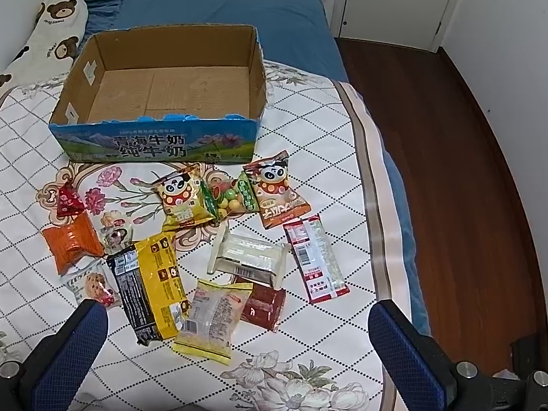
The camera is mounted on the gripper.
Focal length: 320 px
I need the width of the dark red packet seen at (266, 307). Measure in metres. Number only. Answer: 0.051
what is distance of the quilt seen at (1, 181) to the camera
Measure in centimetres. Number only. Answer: 50.8
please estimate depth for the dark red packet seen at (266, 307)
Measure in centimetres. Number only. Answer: 44.3
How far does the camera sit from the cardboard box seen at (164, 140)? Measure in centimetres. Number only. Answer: 48.3
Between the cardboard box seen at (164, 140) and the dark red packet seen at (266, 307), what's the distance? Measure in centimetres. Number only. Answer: 30.0
